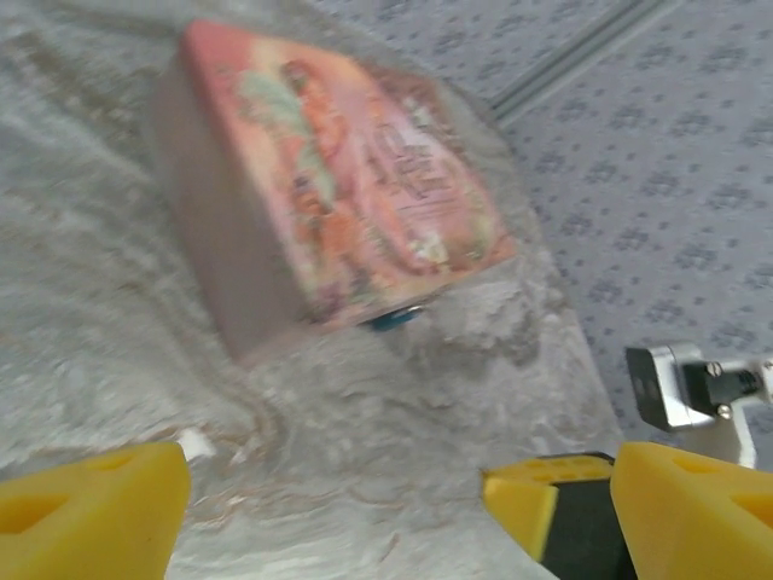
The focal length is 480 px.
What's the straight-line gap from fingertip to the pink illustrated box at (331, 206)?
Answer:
Roughly 19.3 cm.
